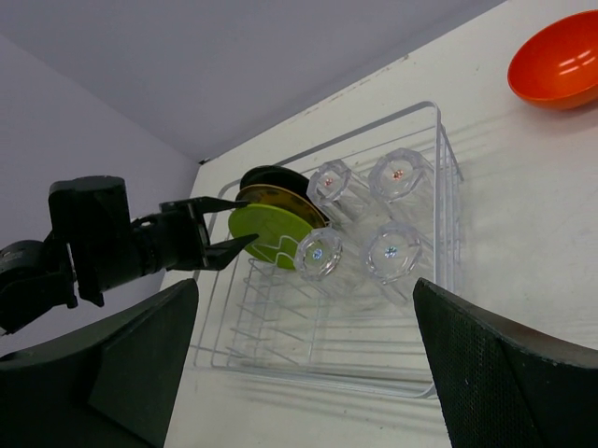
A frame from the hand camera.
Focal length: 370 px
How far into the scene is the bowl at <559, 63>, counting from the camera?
Roughly 41.8 centimetres
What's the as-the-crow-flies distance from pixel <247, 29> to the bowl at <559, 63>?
Roughly 52.9 centimetres
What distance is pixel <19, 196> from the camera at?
Roughly 75.4 centimetres
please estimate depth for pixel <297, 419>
Roughly 47.0 centimetres
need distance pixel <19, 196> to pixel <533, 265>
Roughly 91.9 centimetres
